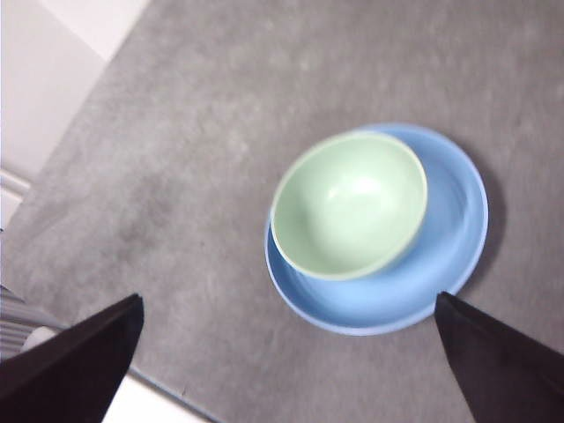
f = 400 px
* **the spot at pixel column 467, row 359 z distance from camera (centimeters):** 10
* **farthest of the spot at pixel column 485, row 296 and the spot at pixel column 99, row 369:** spot at pixel column 485, row 296
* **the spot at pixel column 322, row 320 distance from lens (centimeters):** 33
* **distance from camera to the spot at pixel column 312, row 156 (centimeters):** 37
